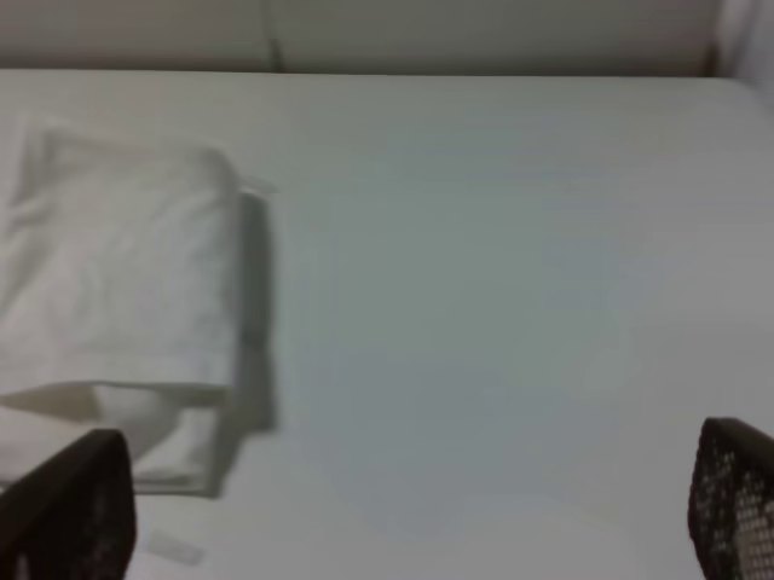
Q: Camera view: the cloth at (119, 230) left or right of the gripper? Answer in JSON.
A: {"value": "left"}
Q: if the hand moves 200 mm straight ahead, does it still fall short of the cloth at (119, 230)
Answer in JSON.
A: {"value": true}
